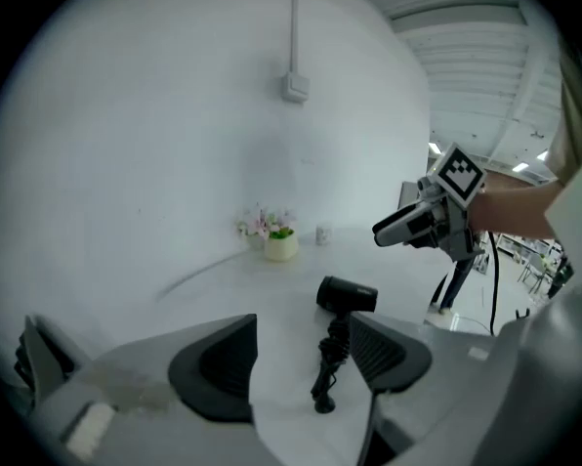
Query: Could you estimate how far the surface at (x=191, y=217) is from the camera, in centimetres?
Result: 41.2cm
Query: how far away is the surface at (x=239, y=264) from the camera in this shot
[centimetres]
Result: 47.5cm
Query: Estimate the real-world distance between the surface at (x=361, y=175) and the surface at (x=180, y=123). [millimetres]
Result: 826mm
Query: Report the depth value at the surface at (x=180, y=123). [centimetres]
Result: 30.1cm
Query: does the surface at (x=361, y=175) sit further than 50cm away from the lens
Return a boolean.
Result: true
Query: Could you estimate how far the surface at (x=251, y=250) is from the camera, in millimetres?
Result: 554mm
